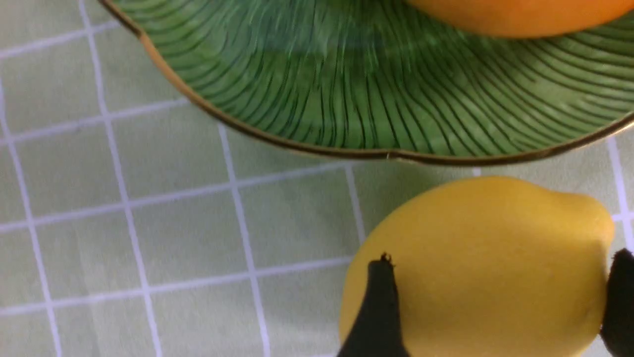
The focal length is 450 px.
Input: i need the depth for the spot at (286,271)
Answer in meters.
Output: 0.187 meters.
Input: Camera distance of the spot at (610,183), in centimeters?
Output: 16.5 centimeters.
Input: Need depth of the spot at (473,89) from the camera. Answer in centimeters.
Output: 15.2 centimeters.
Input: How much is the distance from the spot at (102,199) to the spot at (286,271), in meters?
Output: 0.087 meters.
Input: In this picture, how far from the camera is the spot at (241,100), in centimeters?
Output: 15.7 centimeters.
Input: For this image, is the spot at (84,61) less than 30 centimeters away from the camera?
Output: Yep.
